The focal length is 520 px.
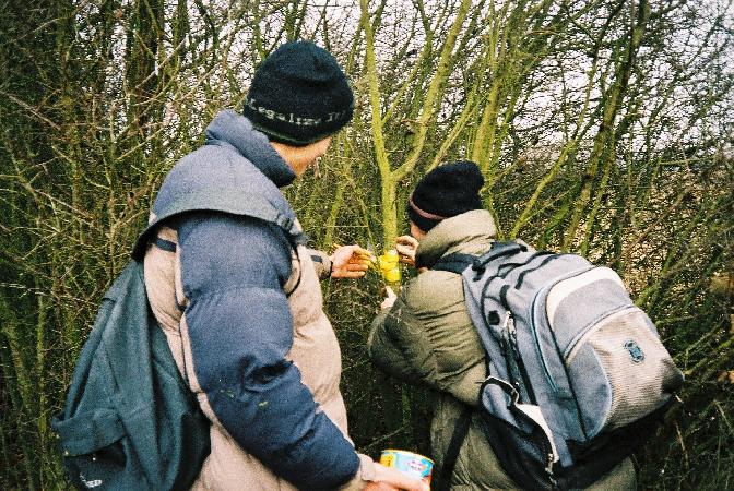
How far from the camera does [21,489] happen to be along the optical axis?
356 centimetres

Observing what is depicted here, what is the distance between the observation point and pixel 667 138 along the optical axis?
3.58m

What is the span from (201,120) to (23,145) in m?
1.08

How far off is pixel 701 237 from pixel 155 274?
10.5ft

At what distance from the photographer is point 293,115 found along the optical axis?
4.02 feet

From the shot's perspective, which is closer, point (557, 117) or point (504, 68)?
point (504, 68)

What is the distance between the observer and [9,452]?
3625mm

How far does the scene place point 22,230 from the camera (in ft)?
10.4

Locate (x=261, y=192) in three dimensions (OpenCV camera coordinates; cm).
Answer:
(-22, -11, 109)

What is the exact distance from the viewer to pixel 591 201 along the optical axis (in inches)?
141

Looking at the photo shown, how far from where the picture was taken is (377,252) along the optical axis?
3.02 meters

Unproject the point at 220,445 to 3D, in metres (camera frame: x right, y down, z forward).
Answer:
(-0.31, 0.42, 1.10)

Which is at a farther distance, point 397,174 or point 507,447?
point 397,174

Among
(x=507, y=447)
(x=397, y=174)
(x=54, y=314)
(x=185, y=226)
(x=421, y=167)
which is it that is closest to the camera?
(x=185, y=226)

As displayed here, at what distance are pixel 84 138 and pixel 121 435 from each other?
5.68 feet

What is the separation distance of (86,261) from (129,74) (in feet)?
3.92

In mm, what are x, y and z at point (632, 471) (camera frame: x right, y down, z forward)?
(908, 774, 1788)

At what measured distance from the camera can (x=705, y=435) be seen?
347cm

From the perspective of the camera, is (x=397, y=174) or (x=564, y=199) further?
(x=564, y=199)

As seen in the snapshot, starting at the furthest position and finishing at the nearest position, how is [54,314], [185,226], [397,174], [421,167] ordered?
[421,167] → [54,314] → [397,174] → [185,226]

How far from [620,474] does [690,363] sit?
2.14 m

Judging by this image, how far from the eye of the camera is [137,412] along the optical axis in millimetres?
1064

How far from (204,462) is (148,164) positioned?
1.97 meters
